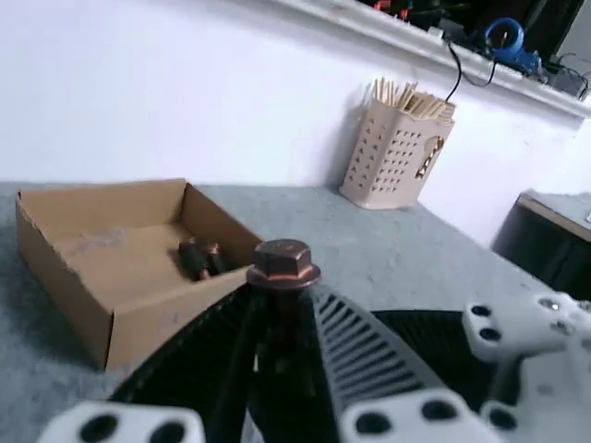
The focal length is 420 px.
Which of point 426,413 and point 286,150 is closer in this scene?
point 426,413

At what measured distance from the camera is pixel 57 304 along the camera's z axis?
291mm

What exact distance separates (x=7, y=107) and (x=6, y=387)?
28.6 cm

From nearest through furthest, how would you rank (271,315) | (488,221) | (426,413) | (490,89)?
1. (426,413)
2. (271,315)
3. (490,89)
4. (488,221)

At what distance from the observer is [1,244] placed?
33.1cm

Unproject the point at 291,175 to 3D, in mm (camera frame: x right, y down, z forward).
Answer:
(-7, -67, 636)

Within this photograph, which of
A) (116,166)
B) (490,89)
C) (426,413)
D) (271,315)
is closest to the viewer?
(426,413)

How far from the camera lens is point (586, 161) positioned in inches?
46.84

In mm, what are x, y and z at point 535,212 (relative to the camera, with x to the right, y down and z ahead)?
(667, -20, 1167)

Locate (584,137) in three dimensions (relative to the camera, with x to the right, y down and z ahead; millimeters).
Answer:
(763, -217, 1104)

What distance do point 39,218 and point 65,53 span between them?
176mm

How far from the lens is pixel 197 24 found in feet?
1.493

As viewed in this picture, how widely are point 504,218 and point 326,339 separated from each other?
3.594 feet

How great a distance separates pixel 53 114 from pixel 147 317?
28.4 centimetres

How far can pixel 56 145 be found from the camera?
43.8cm

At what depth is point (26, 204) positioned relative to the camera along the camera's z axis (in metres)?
0.319

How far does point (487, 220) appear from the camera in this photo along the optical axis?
101.3 cm

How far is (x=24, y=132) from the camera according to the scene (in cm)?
41.5

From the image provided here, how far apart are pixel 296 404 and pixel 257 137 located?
1.572ft

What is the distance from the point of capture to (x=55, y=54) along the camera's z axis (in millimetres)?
399

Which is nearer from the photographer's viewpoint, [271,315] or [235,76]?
[271,315]

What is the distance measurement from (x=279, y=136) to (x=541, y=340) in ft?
1.651

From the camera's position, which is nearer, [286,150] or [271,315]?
[271,315]
